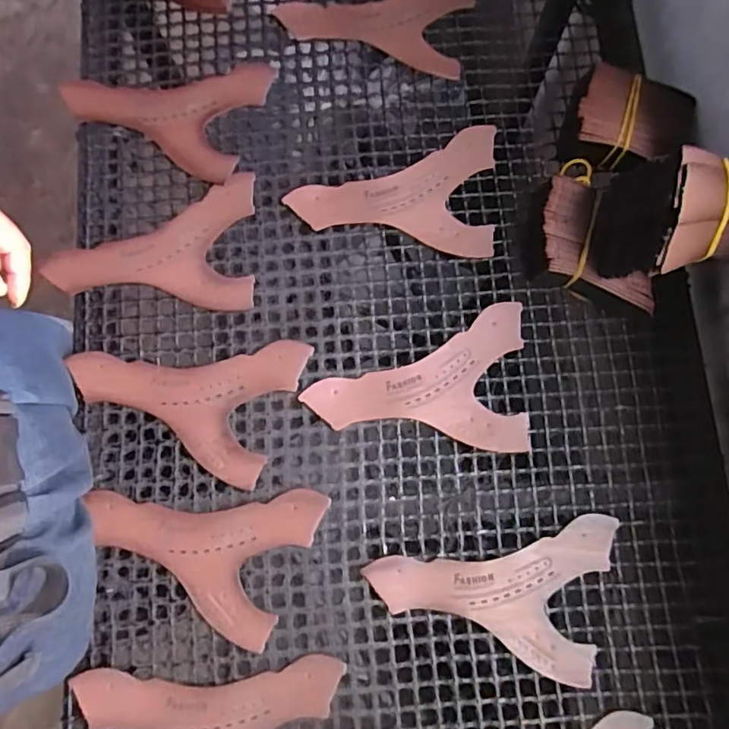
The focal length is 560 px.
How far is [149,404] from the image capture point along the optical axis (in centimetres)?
52.4

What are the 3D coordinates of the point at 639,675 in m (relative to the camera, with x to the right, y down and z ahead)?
(0.234, 0.264, 0.474)

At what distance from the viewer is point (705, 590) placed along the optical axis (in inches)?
18.87

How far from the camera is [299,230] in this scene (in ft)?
1.82

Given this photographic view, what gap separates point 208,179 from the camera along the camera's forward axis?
0.56 meters

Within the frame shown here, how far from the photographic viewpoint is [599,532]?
1.614ft

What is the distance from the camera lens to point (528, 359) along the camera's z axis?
1.756 ft

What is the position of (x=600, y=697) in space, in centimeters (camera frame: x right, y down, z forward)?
(19.9, 28.1, 47.1)

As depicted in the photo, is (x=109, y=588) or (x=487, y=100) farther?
(x=487, y=100)

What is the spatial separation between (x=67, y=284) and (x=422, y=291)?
345 millimetres

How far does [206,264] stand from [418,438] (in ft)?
0.87

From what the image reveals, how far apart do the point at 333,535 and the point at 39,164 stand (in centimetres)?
135.7

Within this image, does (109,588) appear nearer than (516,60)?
Yes

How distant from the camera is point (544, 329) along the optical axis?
542mm

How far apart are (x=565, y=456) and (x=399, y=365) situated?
0.17 meters

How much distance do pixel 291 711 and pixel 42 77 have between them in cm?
162.4

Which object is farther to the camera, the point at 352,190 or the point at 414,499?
the point at 352,190

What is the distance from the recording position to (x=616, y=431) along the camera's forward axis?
51.6 centimetres

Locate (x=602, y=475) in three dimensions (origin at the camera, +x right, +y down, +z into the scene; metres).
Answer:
(0.216, 0.101, 0.507)

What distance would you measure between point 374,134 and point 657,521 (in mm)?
459

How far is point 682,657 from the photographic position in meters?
0.47
